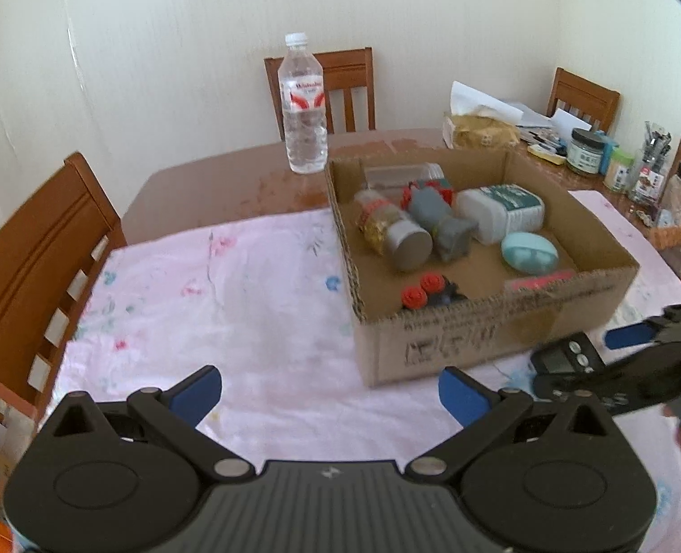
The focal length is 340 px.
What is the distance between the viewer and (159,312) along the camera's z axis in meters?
0.297

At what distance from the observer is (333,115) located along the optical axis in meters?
1.150

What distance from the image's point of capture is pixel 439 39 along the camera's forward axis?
1.035 m

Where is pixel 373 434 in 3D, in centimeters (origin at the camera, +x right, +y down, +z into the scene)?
(2.3, 10.5, 20.6)

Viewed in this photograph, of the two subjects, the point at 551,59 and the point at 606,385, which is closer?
the point at 606,385

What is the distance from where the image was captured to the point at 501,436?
69mm

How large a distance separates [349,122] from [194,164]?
74.3 cm

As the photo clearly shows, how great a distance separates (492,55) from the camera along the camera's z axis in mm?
1091

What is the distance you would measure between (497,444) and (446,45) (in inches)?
56.54

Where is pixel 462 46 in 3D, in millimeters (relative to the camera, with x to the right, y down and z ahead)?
(502, -941, 1059)

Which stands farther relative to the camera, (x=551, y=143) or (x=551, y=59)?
(x=551, y=59)

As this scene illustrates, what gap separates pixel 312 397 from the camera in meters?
0.228

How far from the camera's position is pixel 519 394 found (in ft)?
0.285

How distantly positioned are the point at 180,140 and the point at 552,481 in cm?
138.9

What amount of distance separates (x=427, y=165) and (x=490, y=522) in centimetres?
36.6

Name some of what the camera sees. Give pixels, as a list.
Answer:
- flat pink packet (538, 283)
- clear plastic jar (402, 175)

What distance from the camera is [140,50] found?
0.847 m

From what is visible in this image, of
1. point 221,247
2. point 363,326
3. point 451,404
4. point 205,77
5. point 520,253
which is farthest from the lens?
point 205,77
